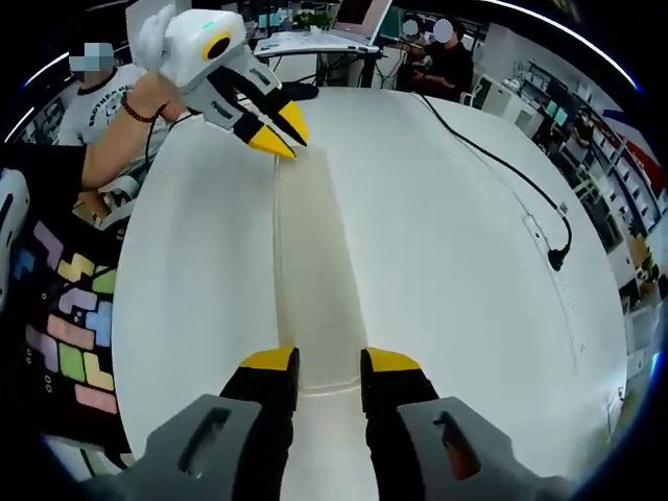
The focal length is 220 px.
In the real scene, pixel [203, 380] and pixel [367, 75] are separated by 31 inches, point to point.
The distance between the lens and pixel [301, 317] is 5 inches.
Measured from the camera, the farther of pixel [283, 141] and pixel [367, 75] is pixel [367, 75].
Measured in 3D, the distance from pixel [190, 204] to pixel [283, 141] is 5 inches.
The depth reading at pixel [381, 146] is 12 inches.
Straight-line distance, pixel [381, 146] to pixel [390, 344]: 11 inches.
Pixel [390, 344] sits 6 inches from the camera.
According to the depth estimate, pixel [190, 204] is 9 inches from the camera.
